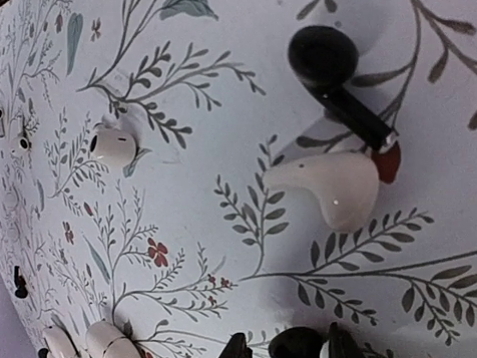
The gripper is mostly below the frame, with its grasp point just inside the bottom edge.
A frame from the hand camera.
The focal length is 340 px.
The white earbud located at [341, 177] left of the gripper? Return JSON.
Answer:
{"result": false}
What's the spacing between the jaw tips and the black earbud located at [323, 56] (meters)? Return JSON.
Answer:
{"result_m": 0.080}
